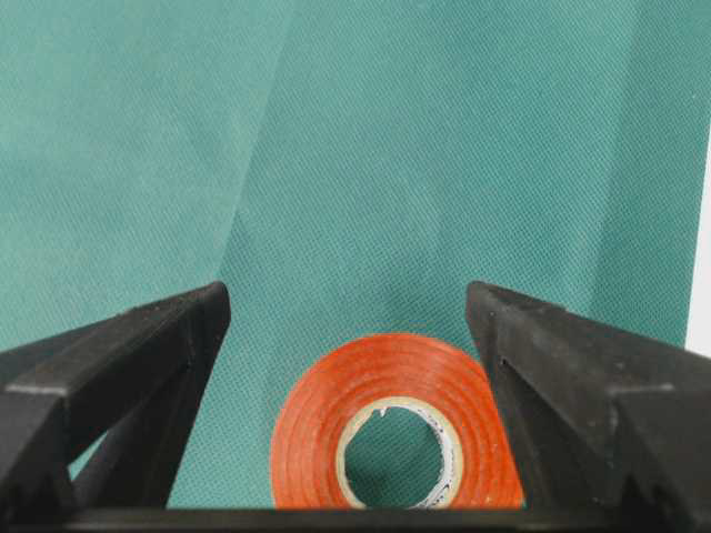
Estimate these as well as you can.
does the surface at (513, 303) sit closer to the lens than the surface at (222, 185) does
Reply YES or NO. YES
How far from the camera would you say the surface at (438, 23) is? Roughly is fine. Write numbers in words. Twenty-six centimetres
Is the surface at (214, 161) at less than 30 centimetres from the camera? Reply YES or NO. YES
